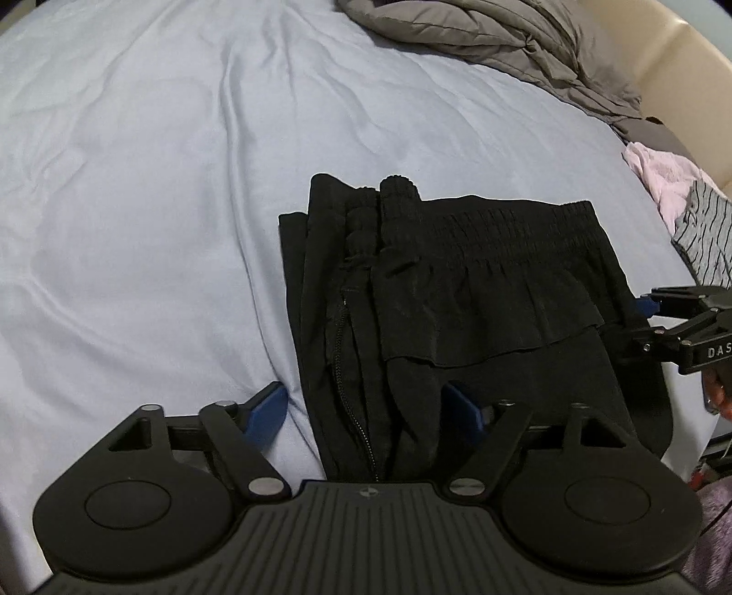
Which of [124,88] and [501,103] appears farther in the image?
[501,103]

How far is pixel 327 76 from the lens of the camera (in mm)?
285

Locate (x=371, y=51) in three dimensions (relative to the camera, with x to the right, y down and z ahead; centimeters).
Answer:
(0.3, -32.8, 35.0)

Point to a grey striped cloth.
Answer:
[705, 238]

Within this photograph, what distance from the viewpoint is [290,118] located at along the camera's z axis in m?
0.236

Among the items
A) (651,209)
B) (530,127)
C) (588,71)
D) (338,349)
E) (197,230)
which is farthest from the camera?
(588,71)

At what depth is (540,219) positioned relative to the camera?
23.3cm

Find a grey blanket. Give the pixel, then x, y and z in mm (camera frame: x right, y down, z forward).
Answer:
(481,41), at (185, -439, 415)

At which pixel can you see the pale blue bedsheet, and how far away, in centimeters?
(137, 206), 16.6 centimeters

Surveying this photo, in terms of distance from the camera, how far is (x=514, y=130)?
368 millimetres

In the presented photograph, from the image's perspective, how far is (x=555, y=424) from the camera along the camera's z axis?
0.080 meters

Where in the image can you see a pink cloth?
[659, 179]

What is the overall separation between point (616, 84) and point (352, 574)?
1.107 meters

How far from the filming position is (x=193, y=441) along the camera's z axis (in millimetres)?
77

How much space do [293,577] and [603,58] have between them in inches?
43.55

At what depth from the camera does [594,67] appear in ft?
1.910

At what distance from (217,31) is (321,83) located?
0.181 metres

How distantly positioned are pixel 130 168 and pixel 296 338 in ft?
0.552

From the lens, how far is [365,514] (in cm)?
5.3

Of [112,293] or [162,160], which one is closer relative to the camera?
[112,293]

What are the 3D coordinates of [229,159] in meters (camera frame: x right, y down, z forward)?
(-0.093, -0.099, 0.200)
